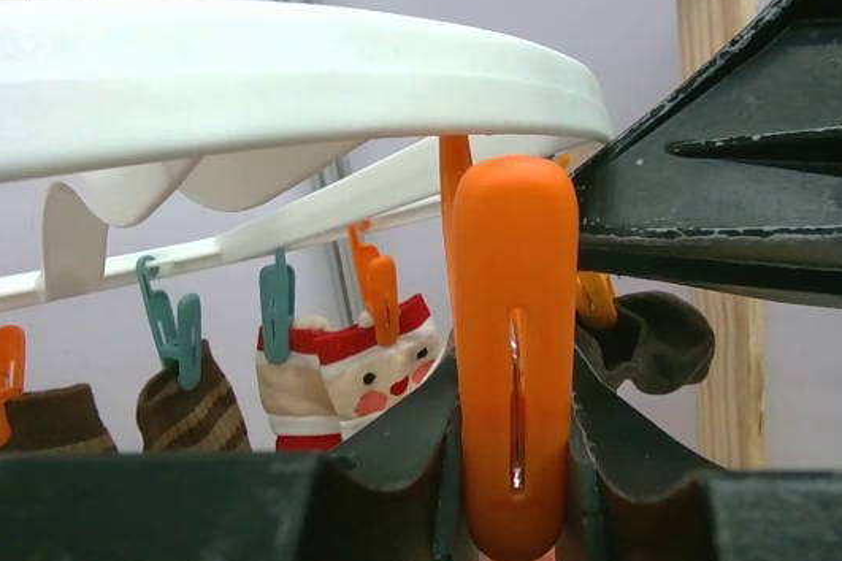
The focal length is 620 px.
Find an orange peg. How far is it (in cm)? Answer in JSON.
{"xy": [512, 228], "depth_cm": 7.6}
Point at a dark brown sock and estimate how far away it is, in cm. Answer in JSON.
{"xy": [51, 422], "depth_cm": 30.5}
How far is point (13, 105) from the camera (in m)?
0.062
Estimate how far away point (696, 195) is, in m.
0.136
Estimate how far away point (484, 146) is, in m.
0.166
